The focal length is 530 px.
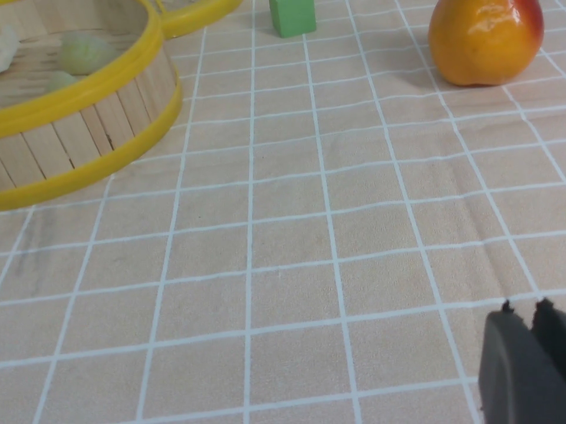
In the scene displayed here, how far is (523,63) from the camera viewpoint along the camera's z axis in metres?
0.38

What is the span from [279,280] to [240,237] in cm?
4.3

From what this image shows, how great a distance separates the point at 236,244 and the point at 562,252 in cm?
17.6

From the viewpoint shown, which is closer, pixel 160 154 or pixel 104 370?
pixel 104 370

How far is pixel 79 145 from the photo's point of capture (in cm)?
35.8

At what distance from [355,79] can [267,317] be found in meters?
0.24

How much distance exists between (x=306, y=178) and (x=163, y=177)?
0.10m

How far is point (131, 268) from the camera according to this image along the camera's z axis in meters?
0.31

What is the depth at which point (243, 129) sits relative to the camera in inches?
15.79

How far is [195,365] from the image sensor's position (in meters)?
0.25

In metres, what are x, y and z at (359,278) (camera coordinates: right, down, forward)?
(0.040, 0.035, 0.279)

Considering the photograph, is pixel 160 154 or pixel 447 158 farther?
pixel 160 154

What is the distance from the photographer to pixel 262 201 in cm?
33.7

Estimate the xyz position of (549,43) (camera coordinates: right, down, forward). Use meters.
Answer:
(0.220, -0.139, 0.434)

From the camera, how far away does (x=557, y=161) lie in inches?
12.80

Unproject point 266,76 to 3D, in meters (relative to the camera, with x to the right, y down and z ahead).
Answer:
(-0.014, -0.115, 0.457)

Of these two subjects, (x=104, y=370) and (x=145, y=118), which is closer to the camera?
(x=104, y=370)

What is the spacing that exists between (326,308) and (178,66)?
310 millimetres

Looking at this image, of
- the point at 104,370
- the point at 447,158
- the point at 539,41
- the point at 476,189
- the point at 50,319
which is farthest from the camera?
the point at 539,41

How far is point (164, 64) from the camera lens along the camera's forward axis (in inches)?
16.04

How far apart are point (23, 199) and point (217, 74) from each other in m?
0.19

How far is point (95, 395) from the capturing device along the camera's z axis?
0.25m

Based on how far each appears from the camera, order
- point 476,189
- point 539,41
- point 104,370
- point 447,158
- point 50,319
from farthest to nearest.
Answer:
1. point 539,41
2. point 447,158
3. point 476,189
4. point 50,319
5. point 104,370
